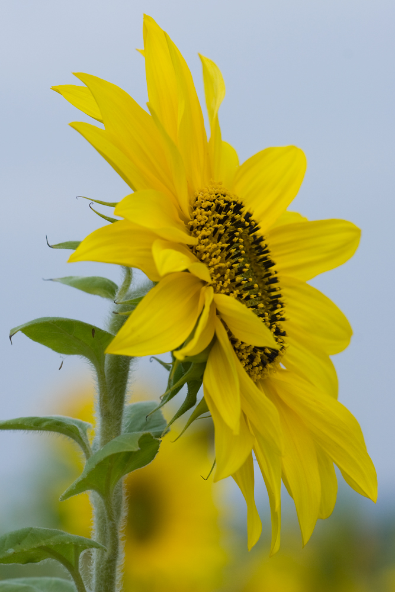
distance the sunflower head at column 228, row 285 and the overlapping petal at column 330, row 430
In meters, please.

0.058 meters

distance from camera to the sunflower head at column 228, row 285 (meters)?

0.291 meters

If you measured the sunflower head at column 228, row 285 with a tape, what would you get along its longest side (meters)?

0.164 meters

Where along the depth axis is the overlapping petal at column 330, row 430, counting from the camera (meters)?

0.299 meters

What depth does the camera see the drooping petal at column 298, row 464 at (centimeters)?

29.7 centimeters

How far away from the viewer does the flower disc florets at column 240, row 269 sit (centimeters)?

29.7 centimeters

